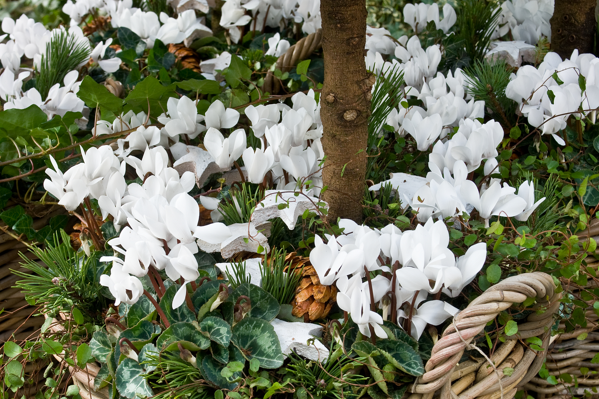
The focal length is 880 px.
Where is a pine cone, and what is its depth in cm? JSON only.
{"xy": [310, 290], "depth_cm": 78.5}
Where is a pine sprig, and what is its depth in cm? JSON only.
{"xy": [61, 278], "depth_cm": 82.6}
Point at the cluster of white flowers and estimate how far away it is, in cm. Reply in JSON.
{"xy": [138, 216], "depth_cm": 73.1}
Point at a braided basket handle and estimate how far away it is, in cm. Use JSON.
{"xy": [475, 328], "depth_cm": 68.5}
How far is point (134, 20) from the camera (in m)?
1.237
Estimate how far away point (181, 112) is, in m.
0.927
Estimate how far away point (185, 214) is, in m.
0.727
